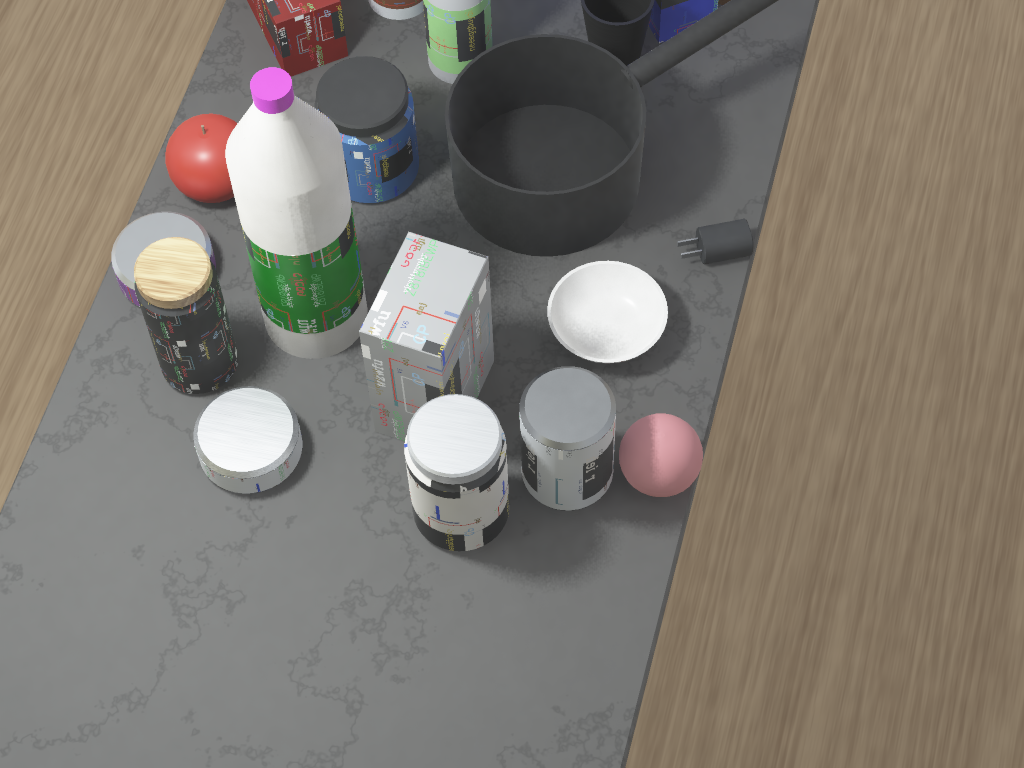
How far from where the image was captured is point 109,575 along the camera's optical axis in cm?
161.2

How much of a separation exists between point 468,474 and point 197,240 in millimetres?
374

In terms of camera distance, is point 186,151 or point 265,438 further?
point 186,151

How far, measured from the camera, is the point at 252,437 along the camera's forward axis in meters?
1.63

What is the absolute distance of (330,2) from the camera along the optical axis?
180.4 centimetres

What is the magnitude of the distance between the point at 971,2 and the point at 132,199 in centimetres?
128.3

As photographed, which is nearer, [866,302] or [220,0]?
[866,302]

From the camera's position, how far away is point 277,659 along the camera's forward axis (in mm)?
1573

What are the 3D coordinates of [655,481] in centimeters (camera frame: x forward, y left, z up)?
(159.2, -11.2, -7.6)

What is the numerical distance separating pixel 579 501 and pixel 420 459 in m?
0.16

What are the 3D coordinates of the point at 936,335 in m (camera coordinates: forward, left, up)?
(2.772, -0.578, 0.066)

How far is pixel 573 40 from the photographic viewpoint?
1755mm

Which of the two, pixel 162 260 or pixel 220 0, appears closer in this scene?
pixel 162 260

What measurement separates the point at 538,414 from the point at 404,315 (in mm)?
127

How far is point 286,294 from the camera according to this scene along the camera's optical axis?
1.63 metres

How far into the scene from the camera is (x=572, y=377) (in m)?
1.57

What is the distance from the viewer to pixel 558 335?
1.68 metres
